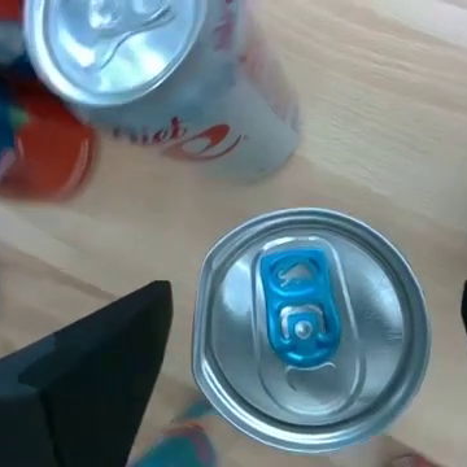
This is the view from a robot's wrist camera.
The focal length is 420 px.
Operator: Need to move the gripper away from the silver can located at (160, 78) — which way sideways should it go?
Robot: right
Operator: Left or right: which lateral move takes the gripper toward the board located at (393, 117)?
Robot: right
Operator: With this view, which vertical direction should the gripper go to avoid bumping into the board located at (393, 117)?
Robot: down
Operator: The silver can located at (160, 78) stays put; to reach it, must the board located at (393, 117) move farther from the camera or closer to it?
Robot: closer
